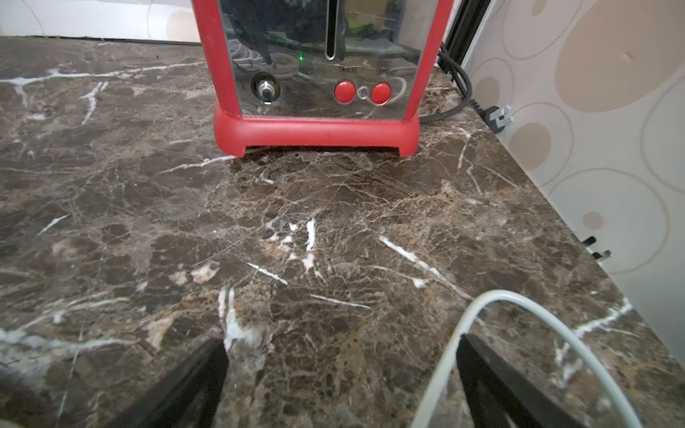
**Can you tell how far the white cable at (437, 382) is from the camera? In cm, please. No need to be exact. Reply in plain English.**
The white cable at (437, 382) appears at a camera distance of 13 cm.

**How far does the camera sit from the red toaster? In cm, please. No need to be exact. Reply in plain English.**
From the lens, the red toaster is about 17 cm away.

